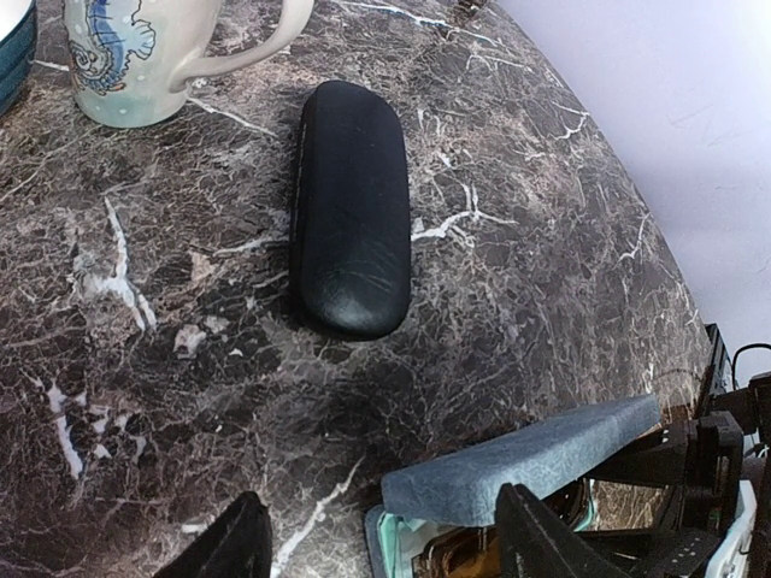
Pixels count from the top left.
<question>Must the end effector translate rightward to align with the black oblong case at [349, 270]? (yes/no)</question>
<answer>no</answer>
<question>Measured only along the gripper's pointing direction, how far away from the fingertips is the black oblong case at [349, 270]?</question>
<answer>4 inches</answer>
